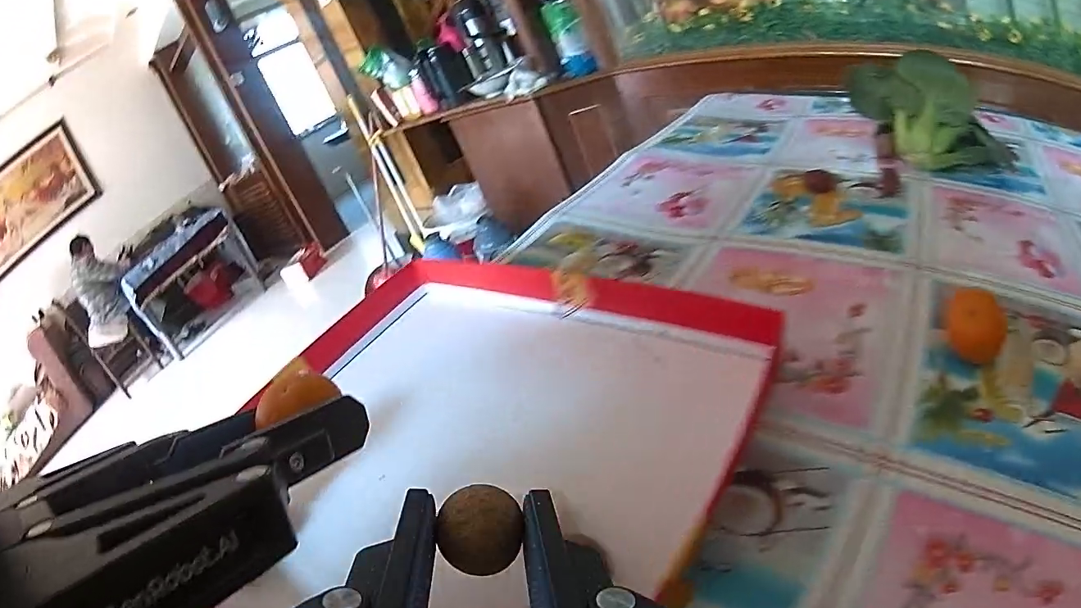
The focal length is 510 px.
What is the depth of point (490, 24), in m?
1.52
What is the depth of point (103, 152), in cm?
349.8
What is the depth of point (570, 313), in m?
0.29
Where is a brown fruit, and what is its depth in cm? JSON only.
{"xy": [480, 526], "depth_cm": 11.5}
